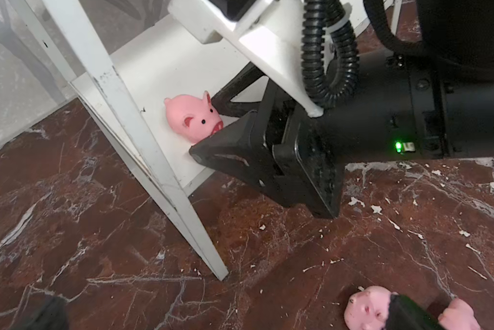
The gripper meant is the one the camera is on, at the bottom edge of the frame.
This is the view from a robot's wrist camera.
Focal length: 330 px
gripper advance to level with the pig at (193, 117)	0.160 metres
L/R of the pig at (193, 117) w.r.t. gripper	Left
